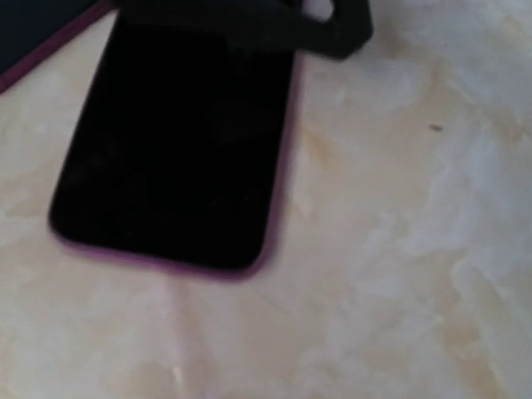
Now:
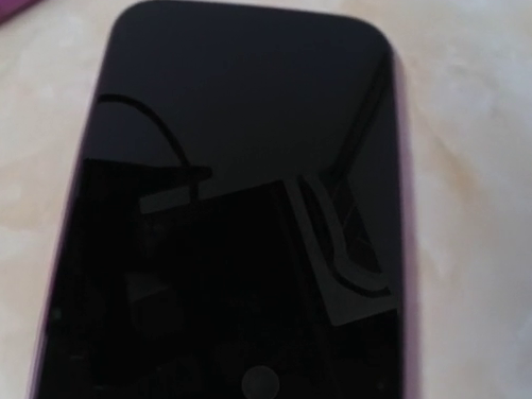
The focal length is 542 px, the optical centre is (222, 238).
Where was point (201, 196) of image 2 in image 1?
[141, 181]
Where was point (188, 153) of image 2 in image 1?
[132, 155]
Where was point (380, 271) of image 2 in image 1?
[260, 214]
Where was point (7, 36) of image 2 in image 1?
[11, 95]
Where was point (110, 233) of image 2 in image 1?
[86, 210]
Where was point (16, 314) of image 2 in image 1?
[31, 268]
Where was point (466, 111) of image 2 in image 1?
[325, 104]
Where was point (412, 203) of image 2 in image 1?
[284, 169]
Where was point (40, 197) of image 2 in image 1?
[41, 196]
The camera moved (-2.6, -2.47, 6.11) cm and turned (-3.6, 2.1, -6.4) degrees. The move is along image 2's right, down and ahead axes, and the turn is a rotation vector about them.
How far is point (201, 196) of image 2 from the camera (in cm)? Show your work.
Match in image 1: (141, 181)
Lens distortion: small
With the camera's turn undone = (141, 181) rotated by (3.6, -2.1, 6.4) degrees = (129, 136)
Disparity in x = 129 - 201 = -72 px
Pixels from centre = 129 - 222 = -93 px
Depth = (focal length × move right - pixels from centre × move ahead) / disparity = (542 × (-2.6) - (-93) × 6.11) / (-72) = (-1409.2 - (-568.23)) / (-72) = -840.97 / (-72) = 11.7 cm
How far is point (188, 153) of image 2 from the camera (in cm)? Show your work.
Match in image 1: (132, 155)
Lens distortion: small
With the camera's turn undone = (132, 155) rotated by (3.6, -2.1, 6.4) degrees = (122, 108)
Disparity in x = 122 - 188 = -66 px
Pixels from centre = 122 - 222 = -100 px
Depth = (focal length × move right - pixels from centre × move ahead) / disparity = (542 × (-2.6) - (-100) × 6.11) / (-66) = (-1409.2 - (-611)) / (-66) = -798.2 / (-66) = 12.1 cm
